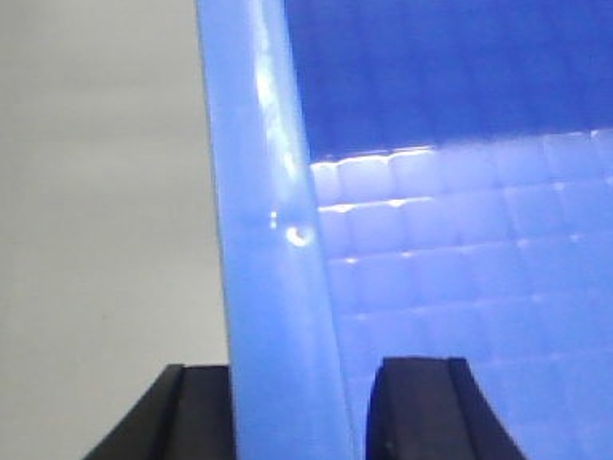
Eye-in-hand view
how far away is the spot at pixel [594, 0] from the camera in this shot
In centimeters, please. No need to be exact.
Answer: It's 34 cm away.
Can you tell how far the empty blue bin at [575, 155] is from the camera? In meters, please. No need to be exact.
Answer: Around 0.30 m.
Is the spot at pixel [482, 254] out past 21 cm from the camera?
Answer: Yes.
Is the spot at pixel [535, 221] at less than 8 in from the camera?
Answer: No.
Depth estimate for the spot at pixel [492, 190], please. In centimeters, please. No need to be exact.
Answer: Looks like 30 cm.
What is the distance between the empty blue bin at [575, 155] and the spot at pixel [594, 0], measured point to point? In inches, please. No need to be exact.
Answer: Approximately 3 in.
